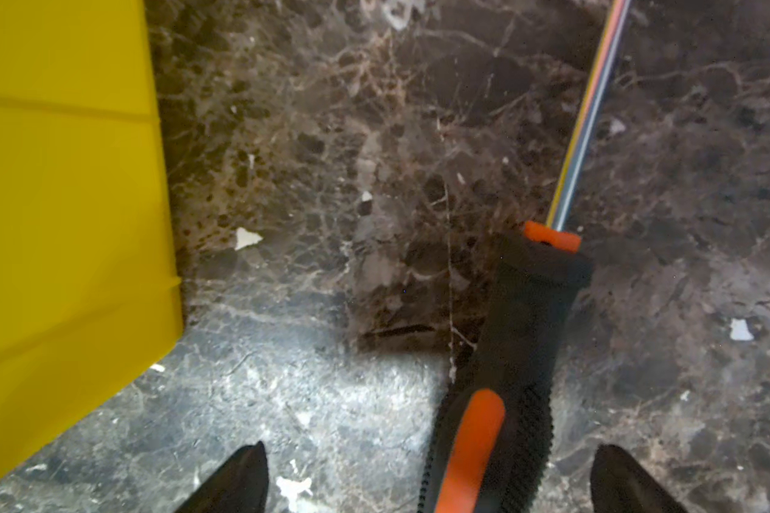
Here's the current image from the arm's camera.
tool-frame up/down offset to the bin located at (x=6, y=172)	Up by 0.063 m.
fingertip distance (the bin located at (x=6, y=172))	0.097 m.
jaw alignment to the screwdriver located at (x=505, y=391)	Right by 0.021 m, up by 0.009 m.
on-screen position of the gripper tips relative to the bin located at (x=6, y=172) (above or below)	Below.
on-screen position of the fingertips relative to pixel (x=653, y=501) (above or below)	Above.
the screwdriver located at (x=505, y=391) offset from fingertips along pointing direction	0.011 m.
